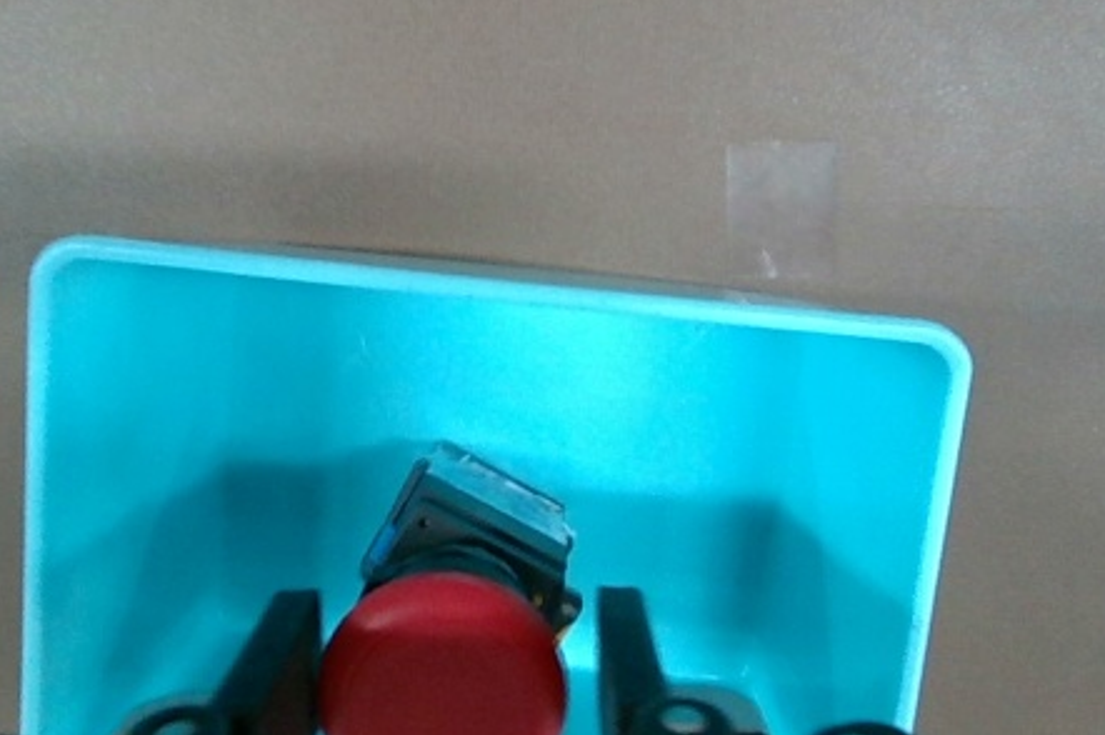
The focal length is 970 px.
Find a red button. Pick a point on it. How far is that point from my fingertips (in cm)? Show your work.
Where the fingertips would meet: pixel (459, 642), depth ≈ 16.4 cm
Red button: pixel (443, 688), depth ≈ 15.5 cm
Forward = object depth − fingertip depth = 15.5 − 16.4 = -0.9 cm
Right of the fingertips ≈ -0.2 cm
Down from the fingertips ≈ 0.4 cm
Total distance = √(forward² + right² + down²) = √((-0.9)² + (-0.2)² + 0.4²) = 1.0 cm
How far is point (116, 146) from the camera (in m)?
0.216
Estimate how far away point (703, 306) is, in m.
0.184
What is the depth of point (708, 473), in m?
0.228
